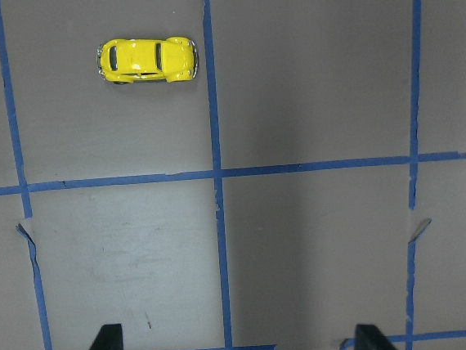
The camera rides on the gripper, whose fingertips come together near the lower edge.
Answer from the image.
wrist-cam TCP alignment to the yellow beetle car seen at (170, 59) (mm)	55 to the left, then 180 up
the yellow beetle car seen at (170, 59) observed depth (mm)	421
